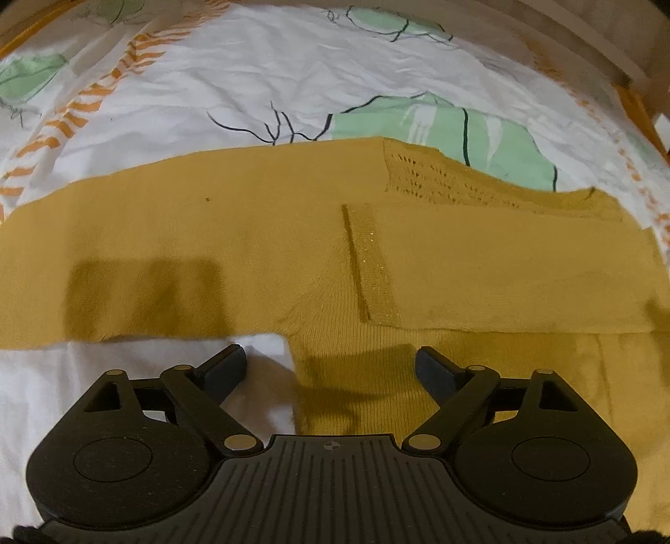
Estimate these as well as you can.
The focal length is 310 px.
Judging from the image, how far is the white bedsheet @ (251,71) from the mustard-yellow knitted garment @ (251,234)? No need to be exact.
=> About 24 centimeters
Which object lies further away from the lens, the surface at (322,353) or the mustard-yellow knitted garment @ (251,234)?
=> The mustard-yellow knitted garment @ (251,234)
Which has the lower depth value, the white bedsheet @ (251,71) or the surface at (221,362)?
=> The surface at (221,362)
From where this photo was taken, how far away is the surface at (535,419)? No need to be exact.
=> About 6 centimeters
